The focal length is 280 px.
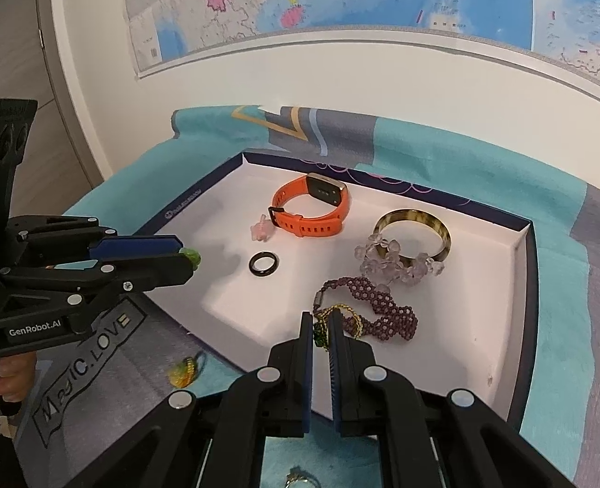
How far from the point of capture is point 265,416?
6.8 centimetres

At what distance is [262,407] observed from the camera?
68 millimetres

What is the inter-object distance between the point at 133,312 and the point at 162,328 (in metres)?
0.039

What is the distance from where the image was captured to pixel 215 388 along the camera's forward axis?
149 mm

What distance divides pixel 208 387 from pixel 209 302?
2.50 inches

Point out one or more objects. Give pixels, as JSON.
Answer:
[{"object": "dark green bead", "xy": [327, 324]}, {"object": "purple woven bracelet", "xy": [376, 305]}]

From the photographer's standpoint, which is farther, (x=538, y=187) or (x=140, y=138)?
(x=140, y=138)

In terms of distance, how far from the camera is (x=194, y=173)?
353 mm

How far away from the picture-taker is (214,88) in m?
0.432

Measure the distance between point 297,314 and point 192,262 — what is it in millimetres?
74

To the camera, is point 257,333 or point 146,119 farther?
point 146,119

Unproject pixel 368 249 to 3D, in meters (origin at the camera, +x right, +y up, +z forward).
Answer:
(0.048, -0.004, 0.192)

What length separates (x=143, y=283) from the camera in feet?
0.419

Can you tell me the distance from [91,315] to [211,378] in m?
0.086

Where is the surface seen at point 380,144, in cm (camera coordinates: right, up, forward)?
(9.1, 11.6, 30.2)

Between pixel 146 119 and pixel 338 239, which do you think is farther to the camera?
pixel 146 119

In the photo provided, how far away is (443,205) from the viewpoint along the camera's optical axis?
208mm

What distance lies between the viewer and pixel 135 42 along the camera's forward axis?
46.4 cm
